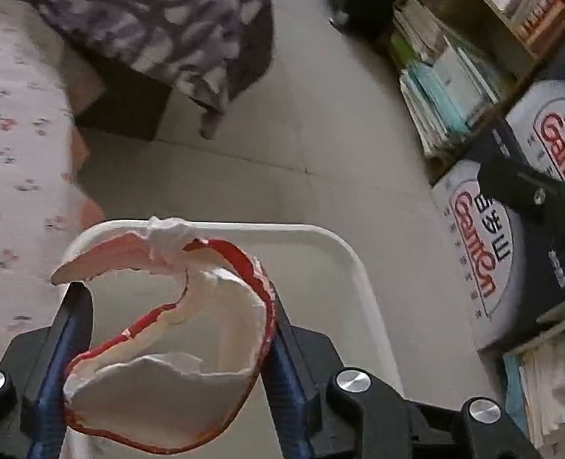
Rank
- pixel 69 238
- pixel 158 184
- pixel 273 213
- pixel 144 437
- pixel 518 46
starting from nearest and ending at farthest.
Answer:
1. pixel 144 437
2. pixel 69 238
3. pixel 158 184
4. pixel 273 213
5. pixel 518 46

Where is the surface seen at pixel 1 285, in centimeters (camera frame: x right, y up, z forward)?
(-15.2, -3.5, 21.6)

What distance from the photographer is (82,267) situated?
0.12m

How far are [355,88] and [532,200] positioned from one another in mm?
965

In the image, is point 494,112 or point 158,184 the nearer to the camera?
point 158,184

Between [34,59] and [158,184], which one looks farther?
[158,184]

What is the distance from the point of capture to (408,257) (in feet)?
2.67

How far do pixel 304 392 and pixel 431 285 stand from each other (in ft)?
2.53

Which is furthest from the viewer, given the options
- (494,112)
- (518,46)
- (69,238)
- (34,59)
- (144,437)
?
(518,46)

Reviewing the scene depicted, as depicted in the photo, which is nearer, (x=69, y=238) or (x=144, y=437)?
(x=144, y=437)

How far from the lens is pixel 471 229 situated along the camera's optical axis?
0.83 meters

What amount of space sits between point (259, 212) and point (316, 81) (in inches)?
17.10

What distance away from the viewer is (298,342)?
0.333 ft

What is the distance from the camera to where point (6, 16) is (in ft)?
1.06

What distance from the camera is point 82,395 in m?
0.09

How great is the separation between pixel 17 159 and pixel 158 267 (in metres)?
0.21

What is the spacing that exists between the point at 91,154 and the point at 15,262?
42.3 cm

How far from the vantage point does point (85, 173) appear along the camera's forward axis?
1.931 ft

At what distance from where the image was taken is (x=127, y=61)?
42.6 cm

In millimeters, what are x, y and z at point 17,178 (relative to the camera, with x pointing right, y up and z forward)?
(-167, 31, 252)

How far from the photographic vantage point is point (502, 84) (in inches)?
35.80

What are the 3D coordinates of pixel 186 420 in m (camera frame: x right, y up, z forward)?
(-0.019, -0.043, 0.093)

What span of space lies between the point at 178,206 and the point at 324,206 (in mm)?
264
